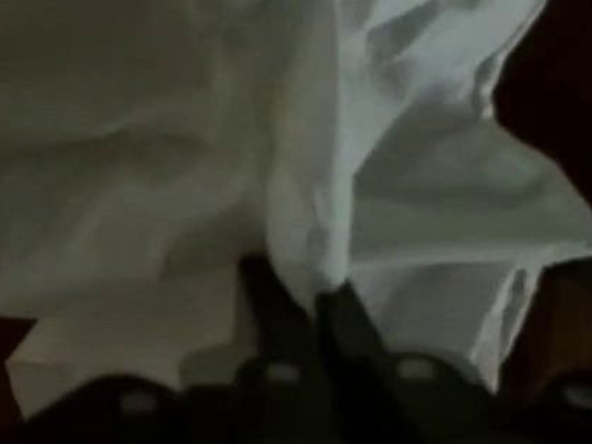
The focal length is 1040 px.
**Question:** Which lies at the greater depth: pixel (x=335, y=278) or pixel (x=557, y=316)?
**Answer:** pixel (x=557, y=316)

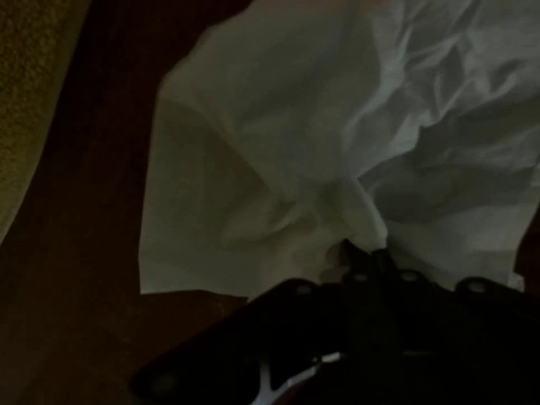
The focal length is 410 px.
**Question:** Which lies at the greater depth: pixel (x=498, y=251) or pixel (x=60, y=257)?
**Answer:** pixel (x=60, y=257)

